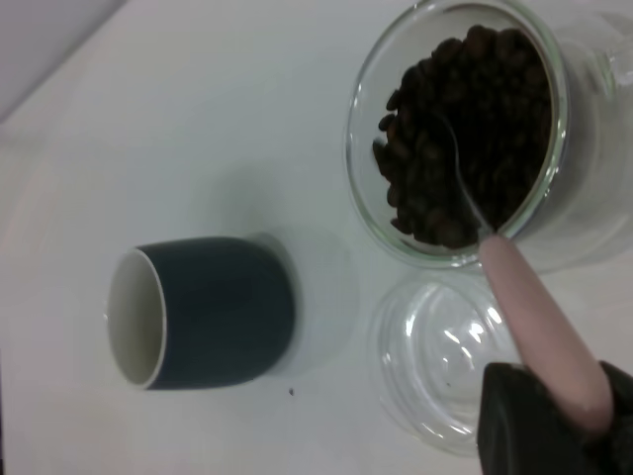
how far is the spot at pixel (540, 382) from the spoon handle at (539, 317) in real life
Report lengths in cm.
About 1.4 centimeters.

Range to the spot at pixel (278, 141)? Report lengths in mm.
The depth is 381 millimeters.

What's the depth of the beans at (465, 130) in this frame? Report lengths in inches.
It's roughly 7.9 inches from the lens.

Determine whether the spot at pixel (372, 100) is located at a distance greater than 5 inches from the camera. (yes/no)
Yes

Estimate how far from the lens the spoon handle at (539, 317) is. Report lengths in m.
Roughly 0.121 meters.

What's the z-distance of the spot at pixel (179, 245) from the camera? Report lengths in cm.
Looks like 34.5 centimeters.

